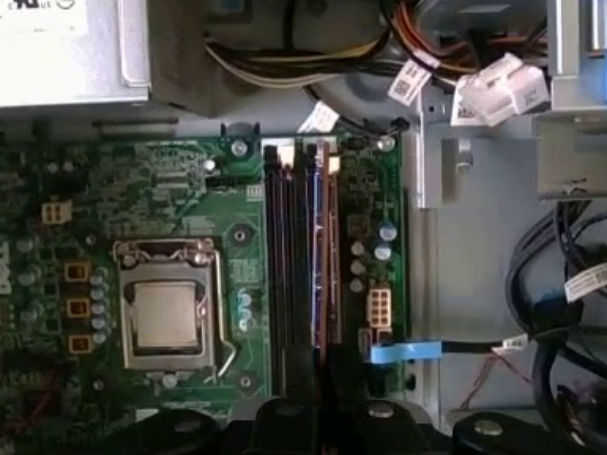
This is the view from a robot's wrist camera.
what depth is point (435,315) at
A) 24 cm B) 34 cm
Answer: B) 34 cm
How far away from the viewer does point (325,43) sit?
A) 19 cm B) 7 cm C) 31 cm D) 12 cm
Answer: C) 31 cm
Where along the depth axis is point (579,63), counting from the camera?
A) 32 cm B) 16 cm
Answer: B) 16 cm
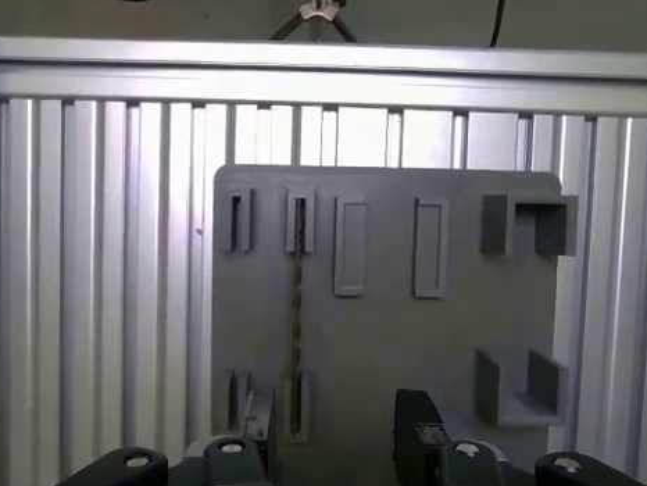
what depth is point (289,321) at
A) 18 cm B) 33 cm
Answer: B) 33 cm
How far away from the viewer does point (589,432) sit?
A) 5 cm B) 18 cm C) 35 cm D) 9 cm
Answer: C) 35 cm
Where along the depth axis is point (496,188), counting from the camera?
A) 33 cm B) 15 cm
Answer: A) 33 cm
